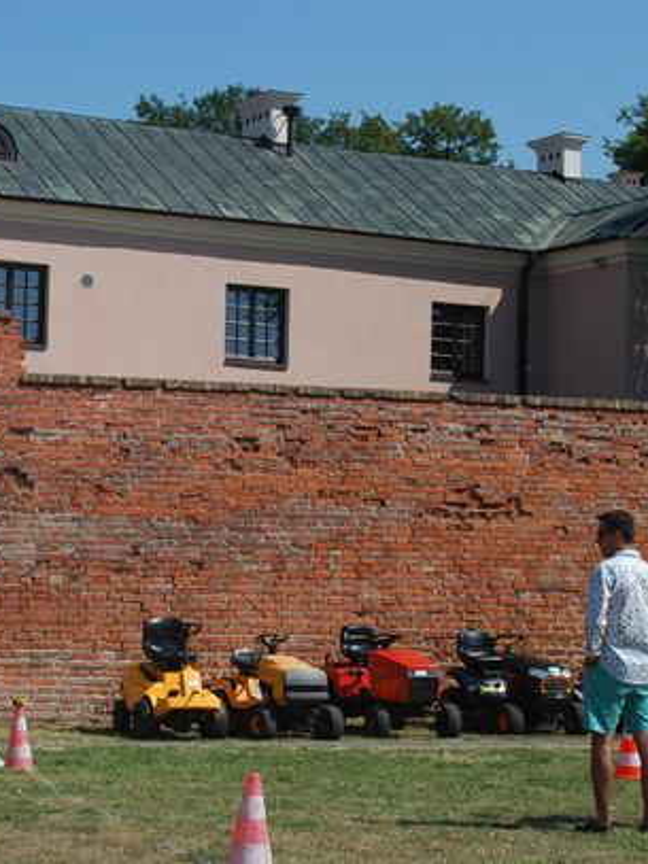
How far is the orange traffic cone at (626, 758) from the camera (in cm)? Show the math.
Opposite edges: (628, 734), (628, 780)
Actual span ≈ 33.3 cm
Span in the image = 780 - 734 = 46 px
Focal length ≈ 2090 px
Depth = focal length × actual span / span in the image = 2090 × 33.3 / 46 = 1513.0 cm
